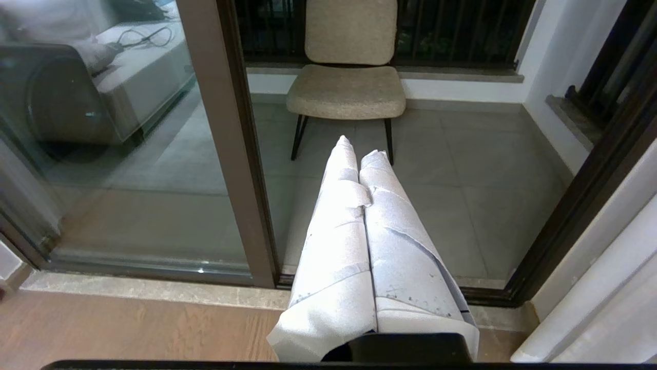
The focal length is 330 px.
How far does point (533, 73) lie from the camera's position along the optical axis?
83.23 inches

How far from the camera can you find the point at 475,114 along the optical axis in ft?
7.161

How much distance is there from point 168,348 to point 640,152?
1443 mm

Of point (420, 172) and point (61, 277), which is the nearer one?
point (61, 277)

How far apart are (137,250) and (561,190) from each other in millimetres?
1995

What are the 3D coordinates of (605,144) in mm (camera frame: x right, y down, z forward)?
(660, -112, 780)

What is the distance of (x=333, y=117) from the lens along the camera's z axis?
5.824 ft

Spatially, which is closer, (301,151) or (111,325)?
(111,325)

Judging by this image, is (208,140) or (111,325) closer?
(208,140)

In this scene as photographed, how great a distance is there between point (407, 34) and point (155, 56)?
1801mm

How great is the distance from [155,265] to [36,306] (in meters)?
0.459

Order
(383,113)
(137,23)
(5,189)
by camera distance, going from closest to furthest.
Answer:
(137,23) < (5,189) < (383,113)

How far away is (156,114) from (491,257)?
54.90 inches

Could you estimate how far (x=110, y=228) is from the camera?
46.42 inches

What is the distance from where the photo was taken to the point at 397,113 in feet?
5.630

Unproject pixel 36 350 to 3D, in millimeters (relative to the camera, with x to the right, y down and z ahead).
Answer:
(-1014, 550, 1143)

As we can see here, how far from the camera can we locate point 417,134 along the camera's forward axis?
81.08 inches

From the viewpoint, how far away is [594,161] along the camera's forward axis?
818 mm

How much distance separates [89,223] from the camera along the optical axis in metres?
1.170

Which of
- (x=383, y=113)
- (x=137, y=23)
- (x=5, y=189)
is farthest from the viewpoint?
(x=383, y=113)

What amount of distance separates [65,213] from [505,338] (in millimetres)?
1619

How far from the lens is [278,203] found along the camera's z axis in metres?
1.683

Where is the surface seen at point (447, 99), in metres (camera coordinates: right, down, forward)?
(0.826, -0.639, 2.301)
